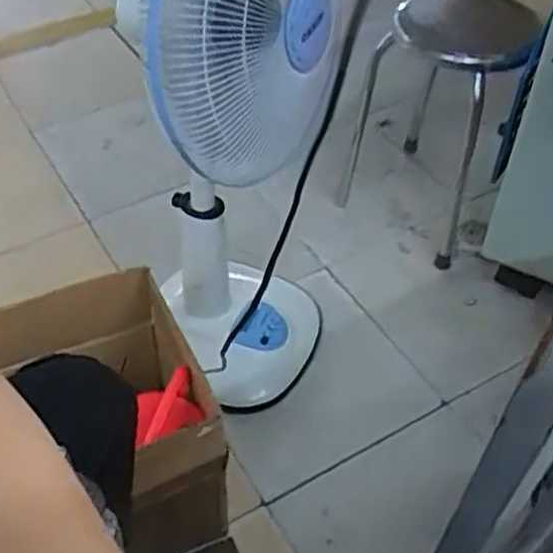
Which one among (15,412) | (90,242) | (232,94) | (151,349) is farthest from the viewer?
(90,242)

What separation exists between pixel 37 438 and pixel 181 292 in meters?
1.239

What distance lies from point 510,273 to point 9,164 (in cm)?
129.8

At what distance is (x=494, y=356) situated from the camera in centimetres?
153.1

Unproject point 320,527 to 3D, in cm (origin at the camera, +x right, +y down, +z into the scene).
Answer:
(7.3, 42.8, 131.3)

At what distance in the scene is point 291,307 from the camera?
1603 mm

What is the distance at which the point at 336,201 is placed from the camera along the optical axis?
1.906 m

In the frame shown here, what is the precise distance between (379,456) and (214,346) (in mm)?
375

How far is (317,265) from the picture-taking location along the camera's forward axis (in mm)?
1677

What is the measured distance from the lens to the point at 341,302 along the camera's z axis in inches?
63.97

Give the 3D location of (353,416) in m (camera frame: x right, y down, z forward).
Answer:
(0.141, 0.257, 1.415)

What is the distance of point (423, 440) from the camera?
140.1 centimetres

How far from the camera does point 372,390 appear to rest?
142.9 cm

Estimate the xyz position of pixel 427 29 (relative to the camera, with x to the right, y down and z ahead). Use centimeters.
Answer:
(31.0, -51.0, 155.6)

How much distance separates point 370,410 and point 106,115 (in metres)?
0.920

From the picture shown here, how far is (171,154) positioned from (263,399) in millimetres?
532

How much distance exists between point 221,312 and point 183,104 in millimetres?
653

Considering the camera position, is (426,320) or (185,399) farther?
(426,320)

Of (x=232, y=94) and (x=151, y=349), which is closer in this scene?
(x=232, y=94)

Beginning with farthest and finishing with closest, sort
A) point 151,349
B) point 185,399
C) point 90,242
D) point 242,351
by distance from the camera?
1. point 90,242
2. point 242,351
3. point 151,349
4. point 185,399

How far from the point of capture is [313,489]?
1346 mm

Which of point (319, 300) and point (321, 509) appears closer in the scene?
point (321, 509)

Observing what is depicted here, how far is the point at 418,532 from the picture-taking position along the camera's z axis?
1.297 metres
